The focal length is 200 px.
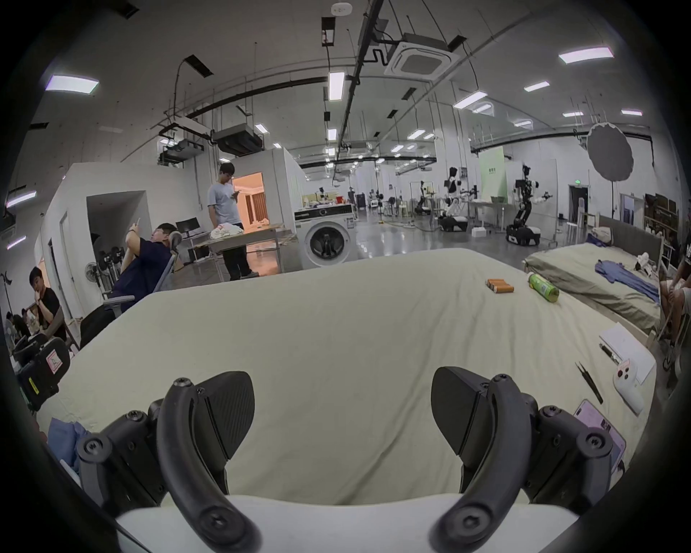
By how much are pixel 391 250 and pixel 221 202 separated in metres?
2.720

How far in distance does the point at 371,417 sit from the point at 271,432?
159 millimetres

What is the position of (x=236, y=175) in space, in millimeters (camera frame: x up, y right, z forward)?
(3471, -3727, 5842)

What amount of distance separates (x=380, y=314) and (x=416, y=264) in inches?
17.17

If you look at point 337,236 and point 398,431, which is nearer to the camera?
point 398,431

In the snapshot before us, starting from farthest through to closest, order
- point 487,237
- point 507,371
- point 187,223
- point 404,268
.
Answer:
point 187,223 > point 487,237 > point 404,268 > point 507,371

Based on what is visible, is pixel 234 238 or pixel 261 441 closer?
pixel 261 441

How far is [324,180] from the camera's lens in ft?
24.161

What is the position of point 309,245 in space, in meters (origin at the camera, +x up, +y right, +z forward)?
(0.321, -0.371, 2.056)

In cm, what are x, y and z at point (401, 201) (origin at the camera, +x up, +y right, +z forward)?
(289.5, 216.3, 735.5)

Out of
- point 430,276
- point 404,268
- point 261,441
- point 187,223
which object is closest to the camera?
point 261,441

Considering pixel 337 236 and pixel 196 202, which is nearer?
pixel 337 236

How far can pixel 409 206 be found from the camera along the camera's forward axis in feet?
25.058

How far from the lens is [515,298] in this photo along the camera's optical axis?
1.602 feet

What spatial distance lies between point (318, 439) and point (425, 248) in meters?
3.427

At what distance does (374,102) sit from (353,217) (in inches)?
308.20

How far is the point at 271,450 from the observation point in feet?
0.708

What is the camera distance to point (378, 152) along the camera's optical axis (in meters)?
7.358

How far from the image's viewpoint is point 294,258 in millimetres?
3769

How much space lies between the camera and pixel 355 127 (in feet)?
23.999

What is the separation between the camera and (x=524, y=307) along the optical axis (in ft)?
1.432

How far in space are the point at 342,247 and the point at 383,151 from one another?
727.5 centimetres

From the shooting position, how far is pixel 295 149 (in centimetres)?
747.8
